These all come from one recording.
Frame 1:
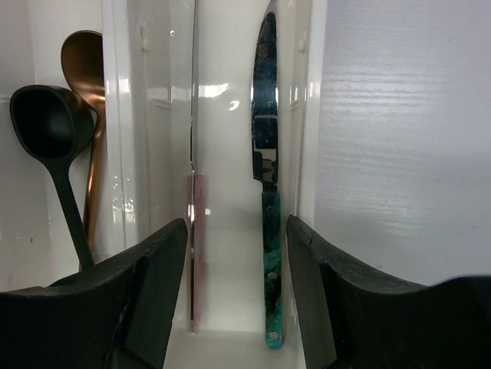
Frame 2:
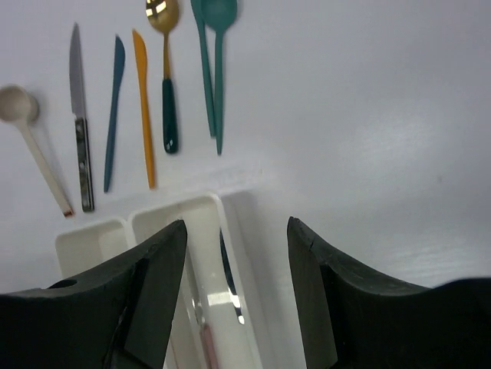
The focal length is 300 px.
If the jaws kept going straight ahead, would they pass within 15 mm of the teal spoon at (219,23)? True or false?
false
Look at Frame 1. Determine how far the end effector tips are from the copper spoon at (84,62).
138 mm from the fingertips.
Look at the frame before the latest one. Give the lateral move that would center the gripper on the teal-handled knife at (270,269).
Around 21 mm to the right.
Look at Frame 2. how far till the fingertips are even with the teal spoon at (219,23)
The teal spoon at (219,23): 262 mm.
